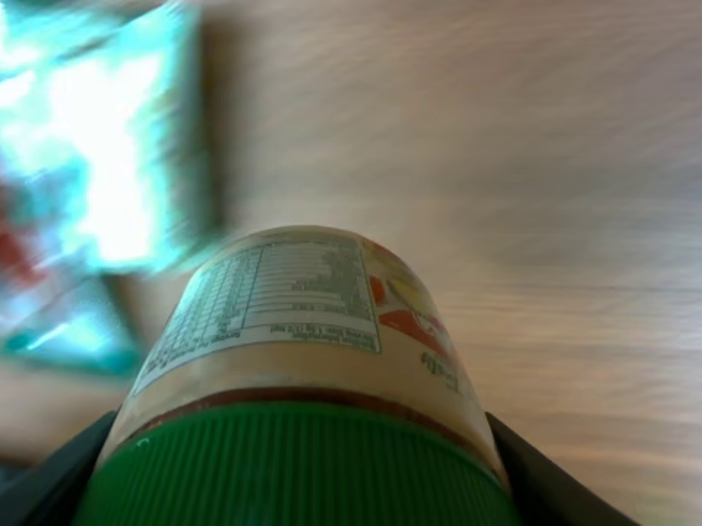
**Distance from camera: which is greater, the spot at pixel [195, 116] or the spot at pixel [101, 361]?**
The spot at pixel [101, 361]

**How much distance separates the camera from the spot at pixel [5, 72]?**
16.8 cm

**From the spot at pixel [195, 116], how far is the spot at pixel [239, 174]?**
3.1 cm

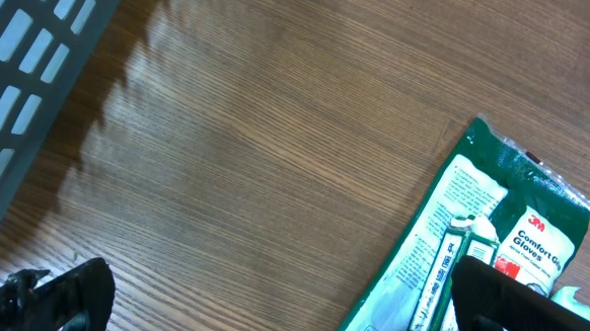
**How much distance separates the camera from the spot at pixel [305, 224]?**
27.0 cm

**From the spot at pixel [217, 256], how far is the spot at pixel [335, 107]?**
15.5 cm

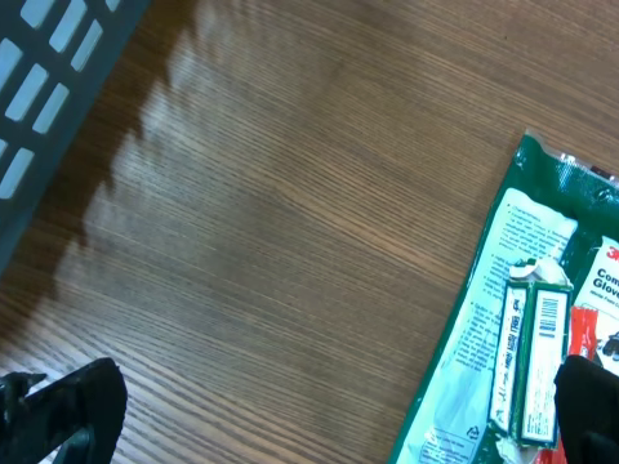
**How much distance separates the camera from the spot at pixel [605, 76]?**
28.2 cm

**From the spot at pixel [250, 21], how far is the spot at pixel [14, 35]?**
13.8 cm

